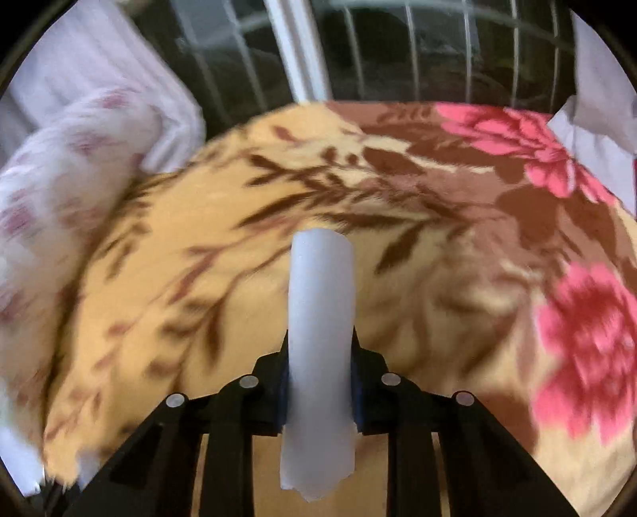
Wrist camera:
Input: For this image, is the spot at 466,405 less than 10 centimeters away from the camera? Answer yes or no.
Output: yes
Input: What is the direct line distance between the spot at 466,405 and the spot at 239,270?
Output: 18 centimeters
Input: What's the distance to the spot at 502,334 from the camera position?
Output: 13 centimeters
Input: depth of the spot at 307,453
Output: 8 centimeters
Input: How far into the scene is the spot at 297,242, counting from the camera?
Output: 11 centimeters
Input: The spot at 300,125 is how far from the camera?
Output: 29 centimeters
